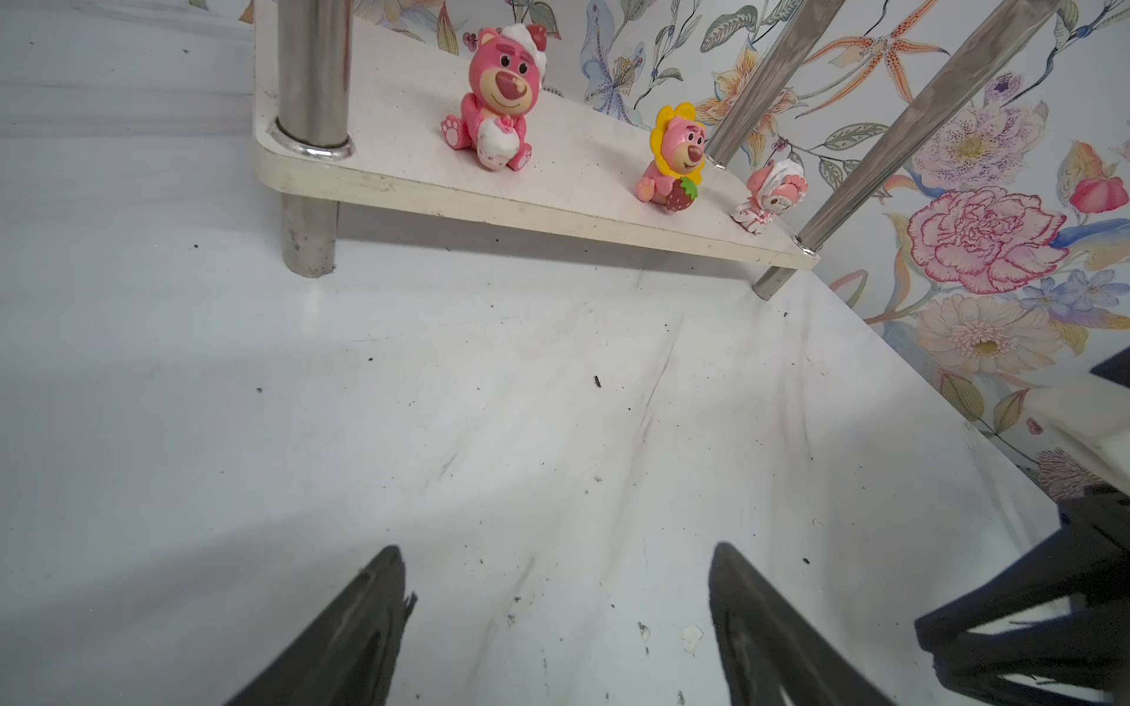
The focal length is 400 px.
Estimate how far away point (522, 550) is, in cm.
16.5
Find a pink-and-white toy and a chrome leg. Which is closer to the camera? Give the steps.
Pink-and-white toy: pixel (778, 187), depth ≈ 34.4 cm
Chrome leg: pixel (1006, 30), depth ≈ 30.8 cm
Comparison: 30.8 < 34.4
Answer: chrome leg
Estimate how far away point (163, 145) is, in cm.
21.8
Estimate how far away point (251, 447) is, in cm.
14.6
